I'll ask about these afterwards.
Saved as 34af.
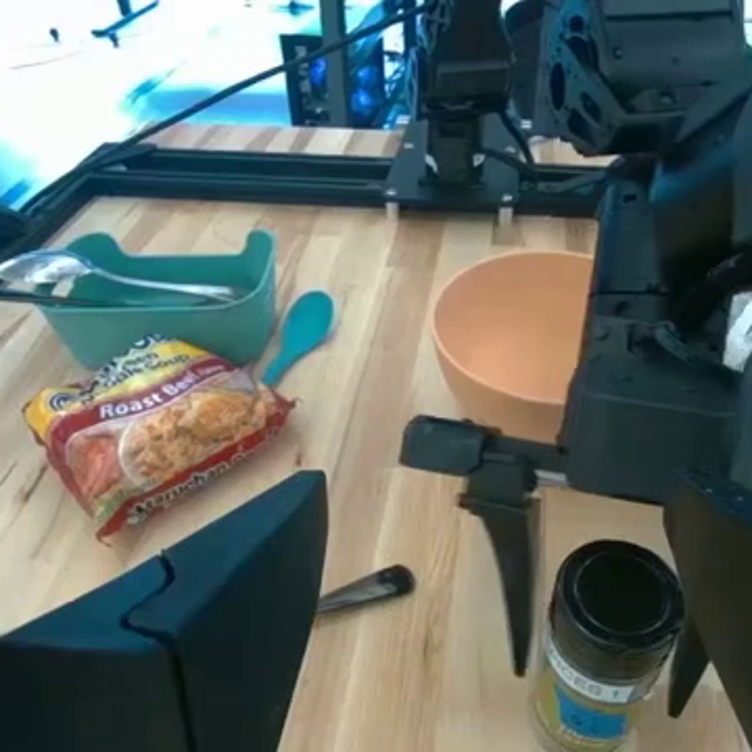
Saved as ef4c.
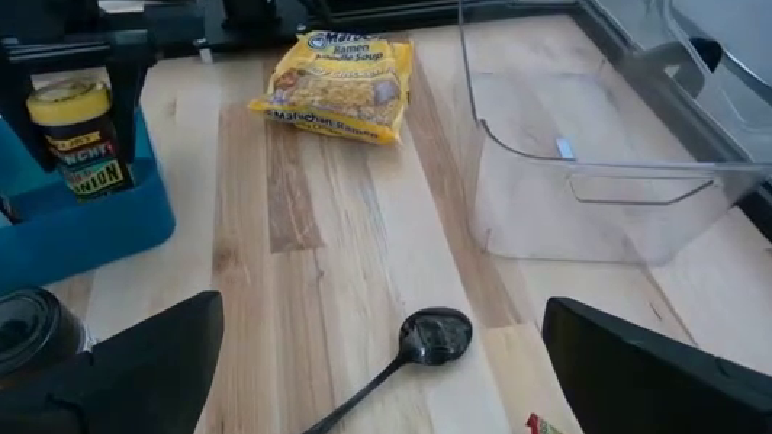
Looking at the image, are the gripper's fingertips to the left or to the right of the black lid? Right.
